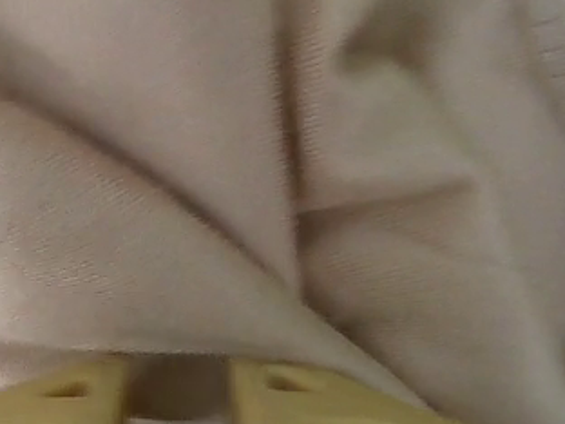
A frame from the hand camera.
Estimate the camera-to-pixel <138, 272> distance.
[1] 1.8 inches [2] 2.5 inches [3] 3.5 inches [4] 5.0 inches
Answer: [3] 3.5 inches
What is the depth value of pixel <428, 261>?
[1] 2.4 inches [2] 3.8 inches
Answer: [2] 3.8 inches
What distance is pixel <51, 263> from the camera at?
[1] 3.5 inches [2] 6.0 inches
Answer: [1] 3.5 inches
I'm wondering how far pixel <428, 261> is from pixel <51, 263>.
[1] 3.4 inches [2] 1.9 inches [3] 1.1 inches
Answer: [2] 1.9 inches
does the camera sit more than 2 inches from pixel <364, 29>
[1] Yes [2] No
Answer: [1] Yes
